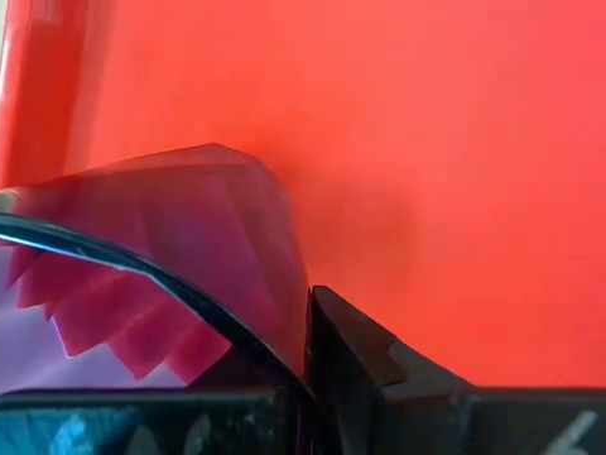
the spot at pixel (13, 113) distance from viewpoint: 16 centimetres
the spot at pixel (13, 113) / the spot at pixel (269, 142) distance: 11 centimetres
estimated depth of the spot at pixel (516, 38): 17 centimetres
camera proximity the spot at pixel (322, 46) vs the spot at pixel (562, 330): the spot at pixel (322, 46)
